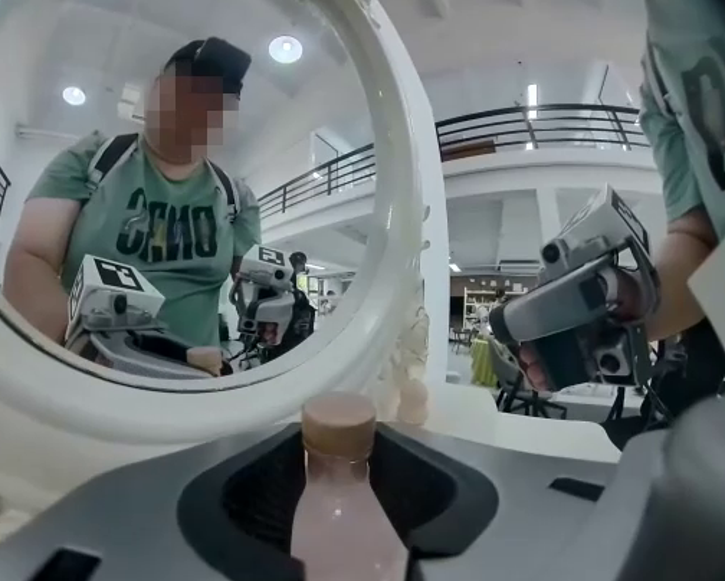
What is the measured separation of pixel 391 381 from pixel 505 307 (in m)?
0.175

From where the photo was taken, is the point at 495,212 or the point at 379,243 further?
the point at 495,212

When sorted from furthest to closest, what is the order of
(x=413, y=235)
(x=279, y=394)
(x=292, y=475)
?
(x=413, y=235) → (x=279, y=394) → (x=292, y=475)

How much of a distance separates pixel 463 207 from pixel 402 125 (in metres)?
3.211

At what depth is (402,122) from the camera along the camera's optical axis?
30.7 cm

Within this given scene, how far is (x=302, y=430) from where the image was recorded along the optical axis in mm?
87

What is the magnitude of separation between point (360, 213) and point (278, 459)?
329.5cm

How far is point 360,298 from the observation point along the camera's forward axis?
25.9 centimetres

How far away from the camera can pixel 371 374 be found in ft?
0.665

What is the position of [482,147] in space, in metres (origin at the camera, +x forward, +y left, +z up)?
(2.689, -1.725, 2.072)

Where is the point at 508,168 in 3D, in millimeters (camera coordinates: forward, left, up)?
(2273, -1780, 1511)

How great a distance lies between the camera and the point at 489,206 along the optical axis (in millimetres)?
2845

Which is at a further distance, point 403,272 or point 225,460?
point 403,272

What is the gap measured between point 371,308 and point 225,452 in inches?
7.96

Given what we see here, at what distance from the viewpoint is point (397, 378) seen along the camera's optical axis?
0.855 ft

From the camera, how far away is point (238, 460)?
0.174ft

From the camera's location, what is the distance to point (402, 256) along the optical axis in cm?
30.0
